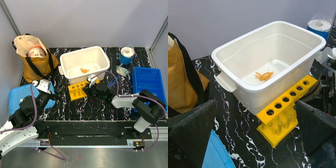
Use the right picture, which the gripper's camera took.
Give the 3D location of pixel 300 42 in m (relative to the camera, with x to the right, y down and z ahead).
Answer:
(0.183, -0.157, 0.512)

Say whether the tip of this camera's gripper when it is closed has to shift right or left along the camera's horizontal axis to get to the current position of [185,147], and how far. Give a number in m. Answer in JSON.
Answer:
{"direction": "left", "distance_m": 0.046}

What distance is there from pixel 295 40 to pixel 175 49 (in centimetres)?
41.3

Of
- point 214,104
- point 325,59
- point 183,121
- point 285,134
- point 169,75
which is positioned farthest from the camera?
point 285,134

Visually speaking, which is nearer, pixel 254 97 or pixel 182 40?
pixel 254 97

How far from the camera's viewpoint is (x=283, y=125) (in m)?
0.422

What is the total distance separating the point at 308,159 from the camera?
1.199ft

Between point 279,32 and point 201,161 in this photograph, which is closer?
point 201,161

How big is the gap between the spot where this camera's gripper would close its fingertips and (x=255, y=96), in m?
0.218

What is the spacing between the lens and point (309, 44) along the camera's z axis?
48.1 centimetres

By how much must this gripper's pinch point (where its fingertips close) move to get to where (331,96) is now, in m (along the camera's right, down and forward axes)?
(0.157, 0.004, 0.119)

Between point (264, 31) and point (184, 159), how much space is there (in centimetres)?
51.5

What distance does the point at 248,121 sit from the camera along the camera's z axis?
45.9 cm

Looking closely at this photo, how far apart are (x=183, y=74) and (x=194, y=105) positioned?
0.461 ft

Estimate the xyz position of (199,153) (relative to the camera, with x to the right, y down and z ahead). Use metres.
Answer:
(-0.041, 0.054, 0.107)

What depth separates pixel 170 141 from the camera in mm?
72

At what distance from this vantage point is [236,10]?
0.622 metres

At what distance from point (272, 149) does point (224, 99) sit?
0.249 metres

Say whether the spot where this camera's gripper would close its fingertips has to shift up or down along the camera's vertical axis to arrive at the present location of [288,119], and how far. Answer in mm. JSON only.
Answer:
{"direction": "down", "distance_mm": 77}

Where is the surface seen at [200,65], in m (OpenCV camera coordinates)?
(-0.253, -0.088, 0.678)

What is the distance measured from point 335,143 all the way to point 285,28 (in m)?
0.535

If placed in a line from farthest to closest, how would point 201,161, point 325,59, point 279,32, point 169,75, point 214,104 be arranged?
point 279,32, point 169,75, point 325,59, point 214,104, point 201,161

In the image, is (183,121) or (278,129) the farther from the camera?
(278,129)

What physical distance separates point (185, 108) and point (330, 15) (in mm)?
969

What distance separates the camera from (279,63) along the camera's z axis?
633 mm

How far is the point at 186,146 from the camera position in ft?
0.289

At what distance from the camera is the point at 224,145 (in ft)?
1.359
